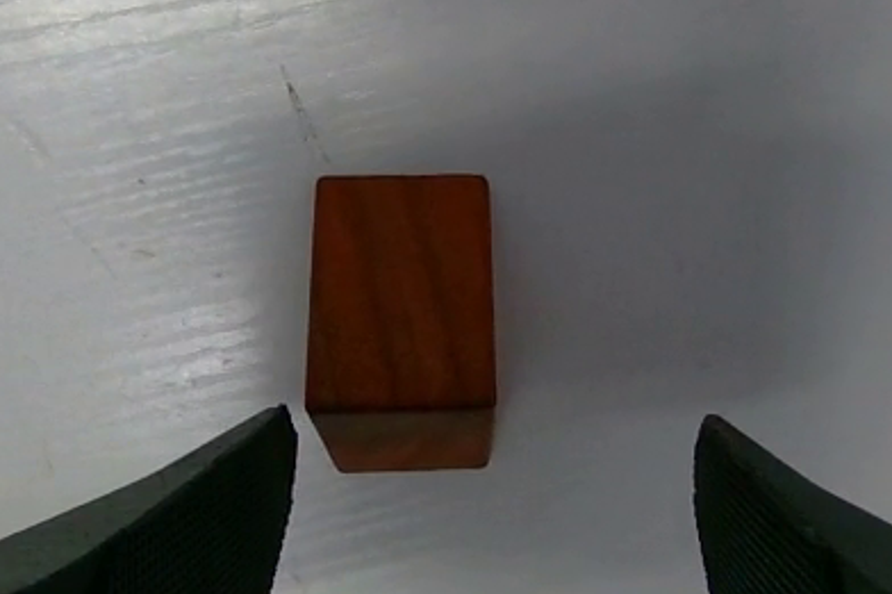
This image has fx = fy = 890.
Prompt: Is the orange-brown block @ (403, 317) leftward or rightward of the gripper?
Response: left

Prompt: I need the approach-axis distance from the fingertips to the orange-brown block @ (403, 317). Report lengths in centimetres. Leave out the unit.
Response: 1.0

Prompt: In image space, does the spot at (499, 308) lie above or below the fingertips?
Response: above

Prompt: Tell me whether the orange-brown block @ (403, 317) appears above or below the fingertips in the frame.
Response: above

